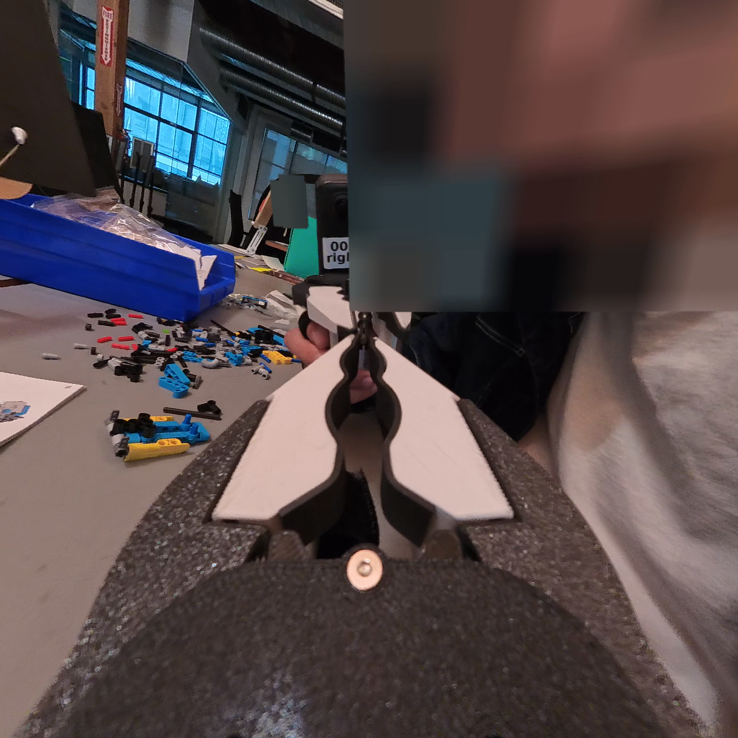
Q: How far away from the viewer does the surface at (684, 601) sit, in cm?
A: 21.9 cm
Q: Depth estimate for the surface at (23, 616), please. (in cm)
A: 13.3 cm
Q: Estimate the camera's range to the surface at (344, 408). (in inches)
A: 4.1 in
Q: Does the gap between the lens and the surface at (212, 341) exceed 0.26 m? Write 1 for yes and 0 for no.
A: 1
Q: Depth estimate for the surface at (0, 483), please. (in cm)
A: 17.9 cm
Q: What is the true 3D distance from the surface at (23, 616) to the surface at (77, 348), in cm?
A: 28.0 cm
